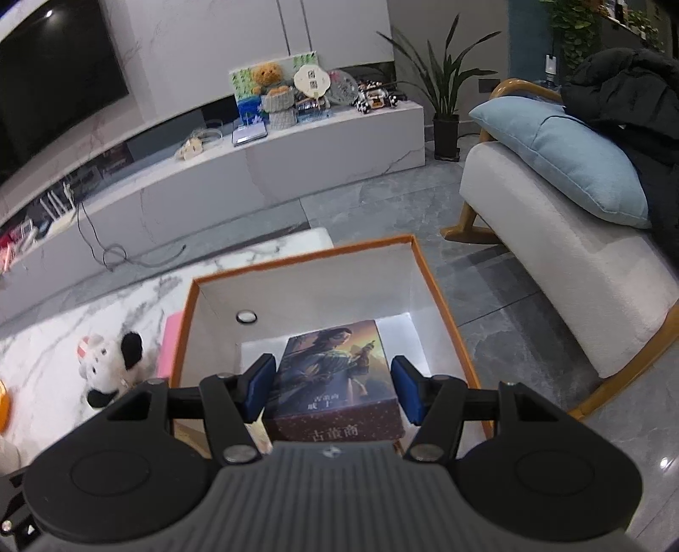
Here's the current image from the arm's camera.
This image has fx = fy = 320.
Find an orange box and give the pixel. 185,323
